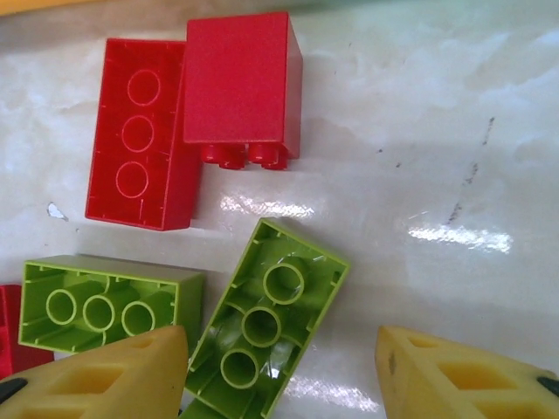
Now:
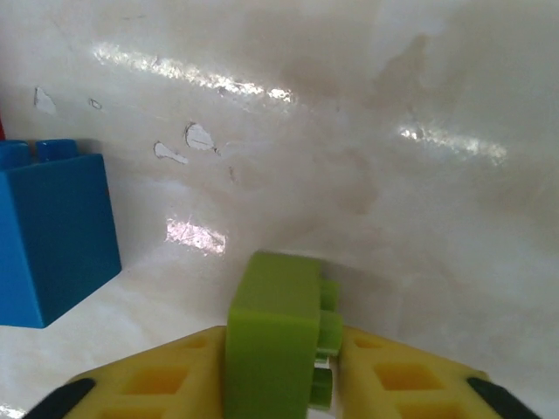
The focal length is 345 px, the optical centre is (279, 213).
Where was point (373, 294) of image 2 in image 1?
out of view
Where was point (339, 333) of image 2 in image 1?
on the gripper
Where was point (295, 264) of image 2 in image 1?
out of view
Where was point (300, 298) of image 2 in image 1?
out of view
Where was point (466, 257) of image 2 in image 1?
out of view
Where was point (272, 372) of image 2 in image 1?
out of view
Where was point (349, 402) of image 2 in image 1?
on the gripper
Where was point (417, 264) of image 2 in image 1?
out of view
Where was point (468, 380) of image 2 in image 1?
on the gripper
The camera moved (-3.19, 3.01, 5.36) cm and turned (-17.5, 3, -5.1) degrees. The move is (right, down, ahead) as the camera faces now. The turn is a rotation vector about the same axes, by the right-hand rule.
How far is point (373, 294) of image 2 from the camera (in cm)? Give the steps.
Match in image 1: out of view, so can't triangulate
Depth ≈ 9.8 cm
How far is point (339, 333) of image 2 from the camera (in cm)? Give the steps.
Match in image 1: it moves with the camera, so can't triangulate
Depth ≈ 7.8 cm
